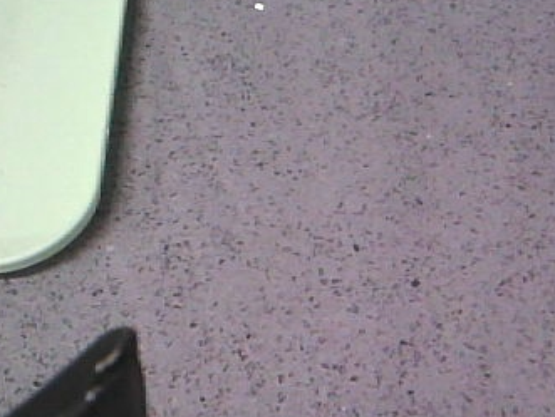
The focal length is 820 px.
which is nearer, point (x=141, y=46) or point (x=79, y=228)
Point (x=79, y=228) is closer.

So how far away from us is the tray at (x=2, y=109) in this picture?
Looks like 0.369 m.

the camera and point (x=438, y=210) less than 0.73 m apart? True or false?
true

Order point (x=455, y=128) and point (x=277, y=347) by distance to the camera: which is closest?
Point (x=277, y=347).

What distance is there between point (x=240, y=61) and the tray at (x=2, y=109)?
Looks like 0.105 m.

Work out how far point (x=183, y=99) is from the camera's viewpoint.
It's 0.367 m away.

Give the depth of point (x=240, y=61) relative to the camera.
The camera is 0.377 m from point (x=240, y=61).

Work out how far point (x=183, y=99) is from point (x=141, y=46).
~0.041 m

